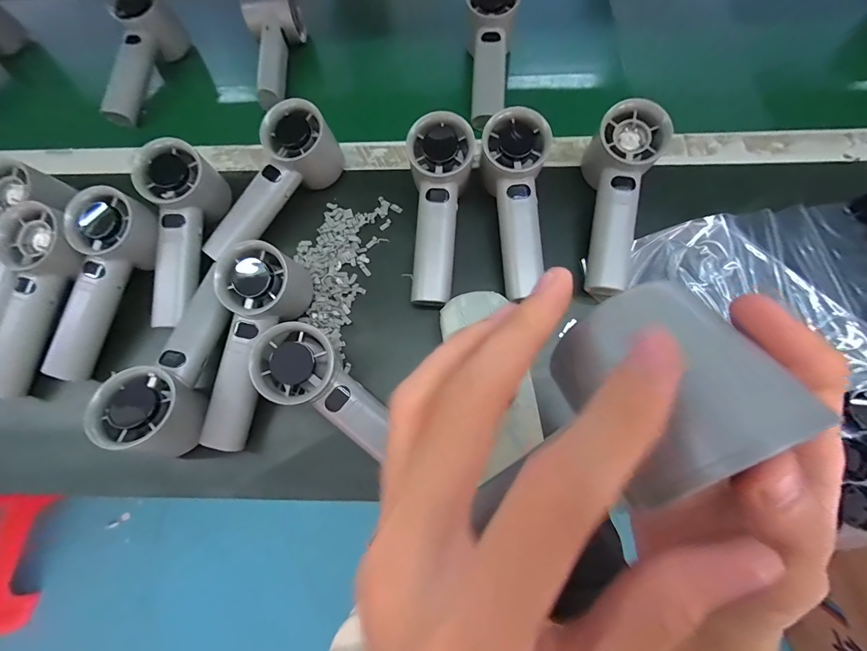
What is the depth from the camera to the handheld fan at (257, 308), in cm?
29.4
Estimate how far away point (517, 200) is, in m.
0.299
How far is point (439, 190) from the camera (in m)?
0.299
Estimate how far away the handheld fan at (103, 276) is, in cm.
31.2
